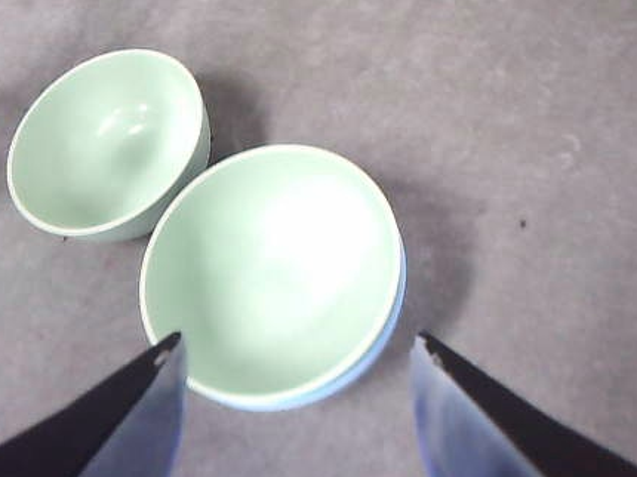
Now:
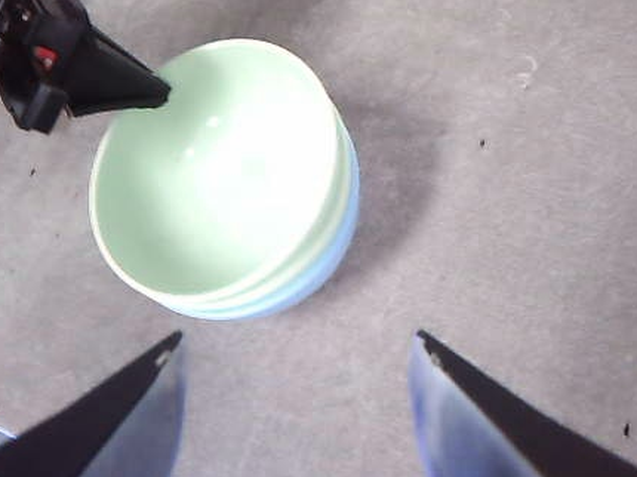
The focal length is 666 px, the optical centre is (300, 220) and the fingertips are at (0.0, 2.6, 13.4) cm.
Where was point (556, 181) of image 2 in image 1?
[601, 267]
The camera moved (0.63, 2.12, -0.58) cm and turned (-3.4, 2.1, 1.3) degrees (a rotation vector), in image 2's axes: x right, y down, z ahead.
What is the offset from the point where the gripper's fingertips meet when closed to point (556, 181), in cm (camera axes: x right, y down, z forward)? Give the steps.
Same point in image 1: (601, 267)
Lens distortion: small
With the camera's turn undone = (601, 267) rotated by (3.4, -2.1, -1.3) degrees = (572, 221)
Shift in y = 221 - 181 = 40 px
Pixels from centre = 221 - 220 = 1 px
Depth = (focal length · move down - pixels from centre · move ahead) / shift = (666 · 2.12 - 1 · (-0.58)) / 40 = (1411.92 - (-0.58)) / 40 = 1412.5 / 40 = 35.3 cm
Right of the camera = (x - centre x) · depth / focal length = (556 - 300) · 35.3 / 666 = 13.6 cm
Down from the camera = (y - centre y) · depth / focal length = (181 - 220) · 35.3 / 666 = -2.1 cm
From the fingertips = (right, down, depth) - fingertips = (13.6, -2.1, 35.3) - (0.0, 2.6, 13.4) = (13.6, -4.7, 21.9) cm
Is that point where the fingertips would close? no
